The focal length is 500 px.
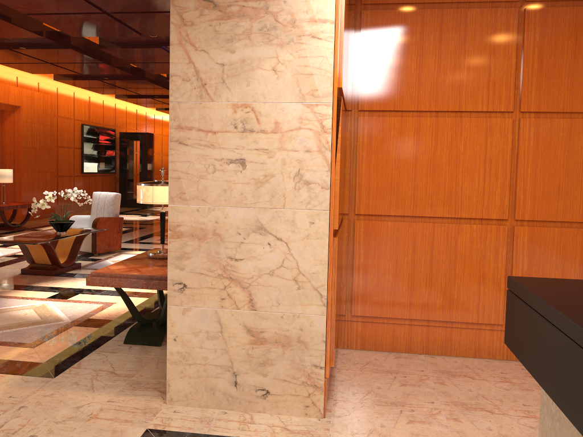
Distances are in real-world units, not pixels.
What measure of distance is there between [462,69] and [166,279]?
2.70 m

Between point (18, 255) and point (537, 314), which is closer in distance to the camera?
point (537, 314)

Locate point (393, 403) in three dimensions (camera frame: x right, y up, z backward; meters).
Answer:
(0.63, -1.26, -3.11)

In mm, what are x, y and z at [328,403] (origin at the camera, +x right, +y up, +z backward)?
(228, -1256, -3091)

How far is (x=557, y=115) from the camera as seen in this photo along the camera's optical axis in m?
3.70

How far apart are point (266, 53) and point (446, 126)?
5.41 ft

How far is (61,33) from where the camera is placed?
8193 millimetres

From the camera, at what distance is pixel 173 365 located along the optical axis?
3.00 metres

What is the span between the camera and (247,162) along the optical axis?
2869 millimetres

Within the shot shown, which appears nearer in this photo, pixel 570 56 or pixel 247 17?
pixel 247 17

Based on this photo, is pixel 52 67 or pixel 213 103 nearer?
pixel 213 103

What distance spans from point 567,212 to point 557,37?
1.27 meters

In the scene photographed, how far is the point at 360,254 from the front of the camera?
155 inches

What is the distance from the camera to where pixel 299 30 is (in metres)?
2.79

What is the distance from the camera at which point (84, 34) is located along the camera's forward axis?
7.24 metres

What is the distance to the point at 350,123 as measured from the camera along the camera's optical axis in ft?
12.7

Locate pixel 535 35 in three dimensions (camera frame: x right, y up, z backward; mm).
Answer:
(1777, 1186, -3674)

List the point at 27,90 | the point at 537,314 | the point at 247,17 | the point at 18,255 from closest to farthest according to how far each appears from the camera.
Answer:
the point at 537,314 → the point at 247,17 → the point at 18,255 → the point at 27,90

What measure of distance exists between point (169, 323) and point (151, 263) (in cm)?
134

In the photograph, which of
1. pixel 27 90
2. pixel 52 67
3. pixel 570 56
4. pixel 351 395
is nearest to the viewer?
pixel 351 395

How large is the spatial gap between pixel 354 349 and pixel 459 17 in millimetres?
2664

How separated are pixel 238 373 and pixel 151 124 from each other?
1791cm

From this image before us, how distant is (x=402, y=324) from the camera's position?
12.9 feet
